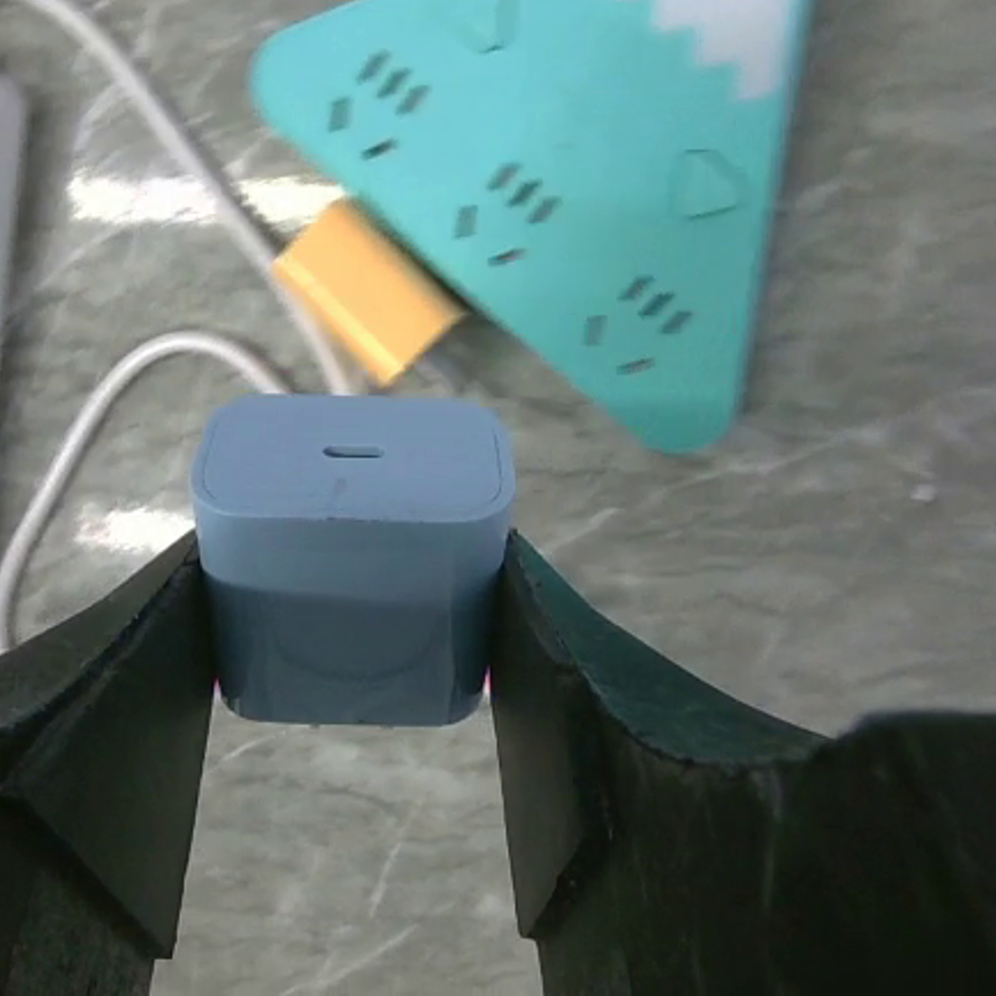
> How far is the teal triangular power strip from where the picture was taken (inches)? No need to be exact.
8 in
> Ignore everything else; how wide is the yellow adapter (inches)? No need to be exact.
1 in
> How far back from the lens is the yellow adapter (inches)? No need to be exact.
9 in
